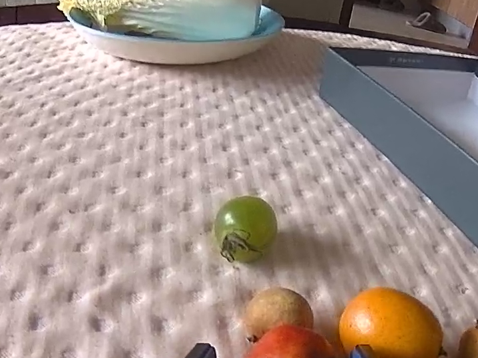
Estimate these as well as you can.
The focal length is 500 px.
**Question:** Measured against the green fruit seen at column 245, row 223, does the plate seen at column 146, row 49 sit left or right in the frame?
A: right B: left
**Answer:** B

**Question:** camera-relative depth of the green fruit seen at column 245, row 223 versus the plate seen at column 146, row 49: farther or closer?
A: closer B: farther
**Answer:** A

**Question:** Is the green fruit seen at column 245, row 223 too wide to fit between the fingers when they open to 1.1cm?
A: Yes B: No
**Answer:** A

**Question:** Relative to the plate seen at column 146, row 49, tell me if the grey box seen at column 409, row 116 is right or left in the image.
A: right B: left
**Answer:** A

